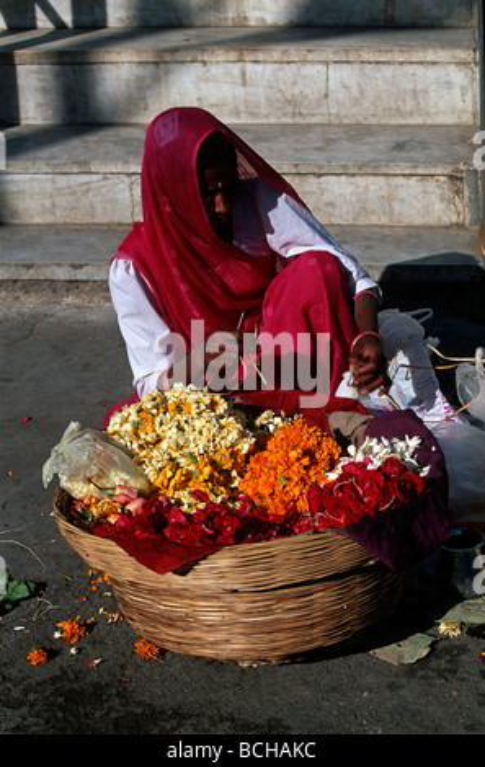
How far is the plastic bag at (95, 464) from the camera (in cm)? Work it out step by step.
Edge pixels: (42, 483), (149, 483)
Actual size ≈ 31.9 cm
Apparent size = 149 - 42 = 107 px
Focal length ≈ 940 px
Distance from the camera = focal length * actual size / apparent size = 940 * 31.9 / 107 = 280.2 cm
